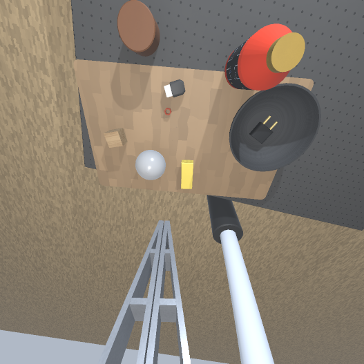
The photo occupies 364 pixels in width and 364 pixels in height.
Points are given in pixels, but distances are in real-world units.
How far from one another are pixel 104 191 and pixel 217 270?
53.44 inches

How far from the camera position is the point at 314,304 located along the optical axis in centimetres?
191.7

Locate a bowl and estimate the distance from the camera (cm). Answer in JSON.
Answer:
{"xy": [287, 131], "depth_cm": 33.6}

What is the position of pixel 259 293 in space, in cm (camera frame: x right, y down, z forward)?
(88.9, 128.1, 185.0)

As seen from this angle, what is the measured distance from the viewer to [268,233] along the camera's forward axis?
1.368 metres

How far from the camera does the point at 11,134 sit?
40.52 inches

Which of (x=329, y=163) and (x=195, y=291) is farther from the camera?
(x=195, y=291)

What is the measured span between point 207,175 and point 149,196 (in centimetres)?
88.5

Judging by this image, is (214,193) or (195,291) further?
(195,291)

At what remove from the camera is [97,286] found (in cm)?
194.4

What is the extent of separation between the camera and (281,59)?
16.4 cm

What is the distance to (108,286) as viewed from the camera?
194.0cm

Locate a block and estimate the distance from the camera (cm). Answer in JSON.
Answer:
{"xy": [186, 174], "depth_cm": 38.8}

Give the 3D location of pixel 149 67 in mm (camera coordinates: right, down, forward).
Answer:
(-61, -209, 303)

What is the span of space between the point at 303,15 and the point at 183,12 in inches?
7.40

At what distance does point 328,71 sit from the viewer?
296 mm

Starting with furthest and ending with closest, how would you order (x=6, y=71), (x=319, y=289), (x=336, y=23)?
(x=319, y=289) → (x=6, y=71) → (x=336, y=23)

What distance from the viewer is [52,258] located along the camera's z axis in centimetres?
169.5

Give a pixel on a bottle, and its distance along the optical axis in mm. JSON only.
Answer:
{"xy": [265, 58], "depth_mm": 179}

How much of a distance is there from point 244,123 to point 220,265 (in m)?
1.622

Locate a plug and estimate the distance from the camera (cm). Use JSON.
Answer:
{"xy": [175, 88], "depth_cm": 30.4}

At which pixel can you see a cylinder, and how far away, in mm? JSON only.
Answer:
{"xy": [138, 28], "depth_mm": 242}

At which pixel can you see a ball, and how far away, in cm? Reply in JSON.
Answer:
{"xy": [150, 164], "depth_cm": 33.1}
